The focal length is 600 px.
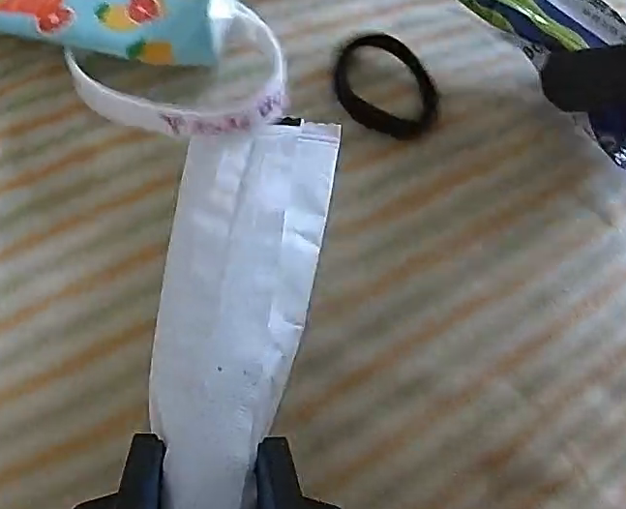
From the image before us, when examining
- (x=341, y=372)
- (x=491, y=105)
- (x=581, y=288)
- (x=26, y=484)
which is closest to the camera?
(x=26, y=484)

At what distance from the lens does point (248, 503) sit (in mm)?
101

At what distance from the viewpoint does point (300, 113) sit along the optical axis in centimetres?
17.6

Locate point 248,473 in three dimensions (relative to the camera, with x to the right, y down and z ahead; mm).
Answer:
(-11, 40, 104)

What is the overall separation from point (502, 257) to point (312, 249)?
65 mm

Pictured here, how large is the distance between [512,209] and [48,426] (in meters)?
0.143

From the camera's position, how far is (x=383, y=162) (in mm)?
174

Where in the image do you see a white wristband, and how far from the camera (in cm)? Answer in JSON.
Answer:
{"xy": [181, 118], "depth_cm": 15.1}

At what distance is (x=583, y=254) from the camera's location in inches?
6.88

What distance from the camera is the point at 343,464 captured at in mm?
133

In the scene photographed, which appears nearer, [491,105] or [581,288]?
[581,288]

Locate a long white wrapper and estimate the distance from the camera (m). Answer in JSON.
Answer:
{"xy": [253, 264], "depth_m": 0.126}

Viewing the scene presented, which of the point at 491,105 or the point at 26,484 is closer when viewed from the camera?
the point at 26,484

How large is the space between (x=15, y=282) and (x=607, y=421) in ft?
0.543

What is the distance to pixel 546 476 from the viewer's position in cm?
14.1

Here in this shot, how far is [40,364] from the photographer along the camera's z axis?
129mm

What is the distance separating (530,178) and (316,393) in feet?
0.331

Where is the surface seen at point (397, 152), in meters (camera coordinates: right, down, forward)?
(0.026, -0.030, 0.176)

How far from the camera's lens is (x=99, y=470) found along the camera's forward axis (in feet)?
0.397

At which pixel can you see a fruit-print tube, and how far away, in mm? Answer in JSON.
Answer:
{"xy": [87, 15], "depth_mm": 157}

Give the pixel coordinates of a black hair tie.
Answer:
[383, 83]
